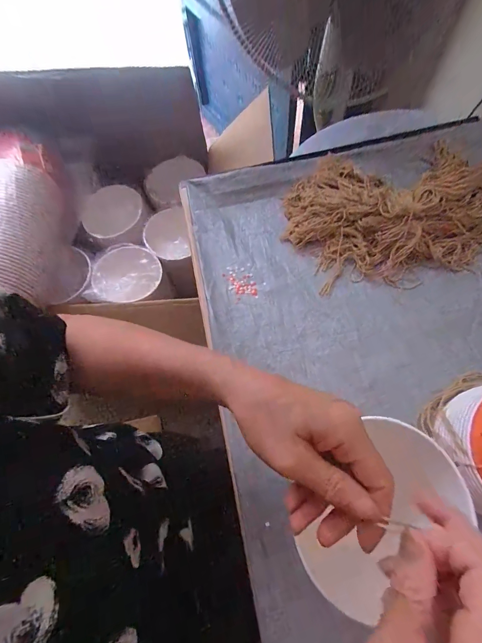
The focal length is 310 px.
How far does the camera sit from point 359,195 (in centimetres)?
52.2

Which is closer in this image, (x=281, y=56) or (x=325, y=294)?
(x=325, y=294)

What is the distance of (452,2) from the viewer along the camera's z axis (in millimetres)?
767

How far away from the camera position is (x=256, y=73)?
149.7cm

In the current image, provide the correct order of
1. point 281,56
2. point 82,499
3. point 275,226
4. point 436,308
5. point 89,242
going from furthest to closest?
point 281,56, point 89,242, point 275,226, point 436,308, point 82,499

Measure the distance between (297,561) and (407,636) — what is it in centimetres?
23.3

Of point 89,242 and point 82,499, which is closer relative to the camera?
point 82,499

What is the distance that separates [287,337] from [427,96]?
993 millimetres

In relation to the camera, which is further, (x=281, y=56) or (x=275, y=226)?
(x=281, y=56)

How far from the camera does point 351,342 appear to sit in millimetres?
466

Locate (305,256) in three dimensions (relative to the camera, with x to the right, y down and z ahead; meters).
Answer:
(0.110, -0.109, 0.532)

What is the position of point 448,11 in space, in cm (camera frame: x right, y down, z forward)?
(50.3, -74.6, 78.5)

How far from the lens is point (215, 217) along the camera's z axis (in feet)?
1.89

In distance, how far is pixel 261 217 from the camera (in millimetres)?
574

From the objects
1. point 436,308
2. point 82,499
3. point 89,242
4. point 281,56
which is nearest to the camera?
point 82,499

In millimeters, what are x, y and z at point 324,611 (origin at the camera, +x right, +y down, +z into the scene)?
(86, 299, 301)

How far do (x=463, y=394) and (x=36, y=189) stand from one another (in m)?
0.89

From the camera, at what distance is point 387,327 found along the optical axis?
469 millimetres

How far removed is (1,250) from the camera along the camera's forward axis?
2.238 ft

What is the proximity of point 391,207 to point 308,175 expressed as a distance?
0.536 feet

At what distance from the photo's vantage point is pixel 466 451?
0.33 m

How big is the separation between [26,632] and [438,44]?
1277 millimetres

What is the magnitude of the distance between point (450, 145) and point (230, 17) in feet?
3.82
